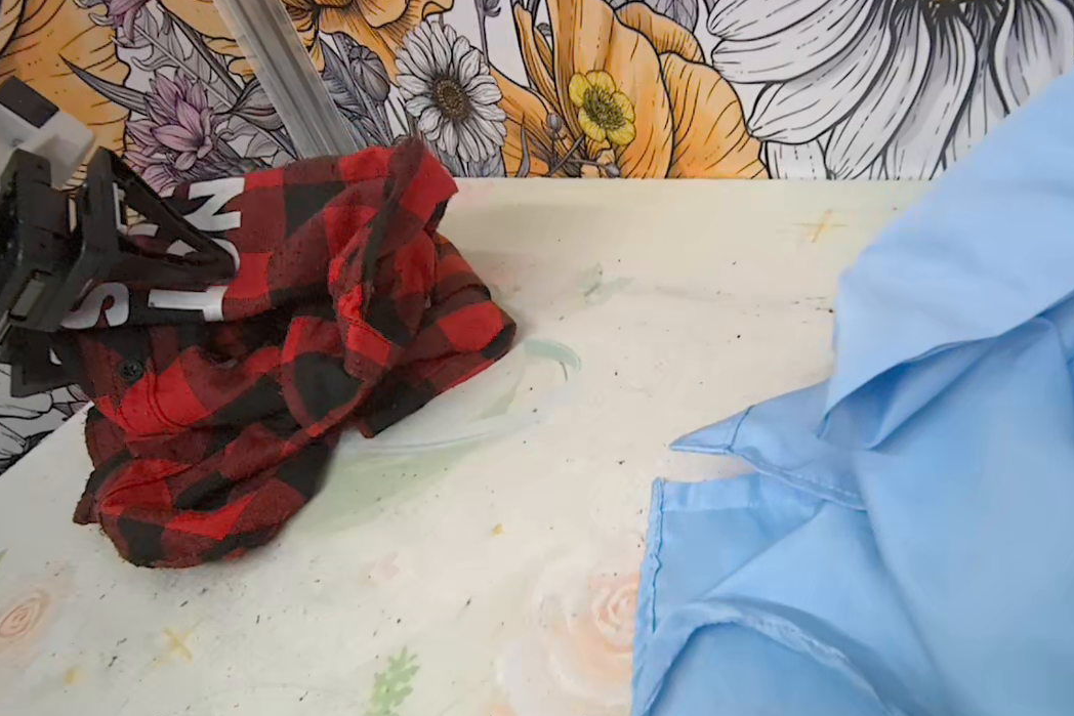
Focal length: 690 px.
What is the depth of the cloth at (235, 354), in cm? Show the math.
True span ≈ 25.6 cm
Edge pixels: (94, 465), (453, 183)
Span in pixels = √((453 - 94)² + (465 - 183)²) = 457 px
Depth = focal length · true span / span in pixels = 690 · 25.6 / 457 = 38.7 cm
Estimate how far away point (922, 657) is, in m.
0.232
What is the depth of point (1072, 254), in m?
0.192
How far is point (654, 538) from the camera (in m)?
0.309
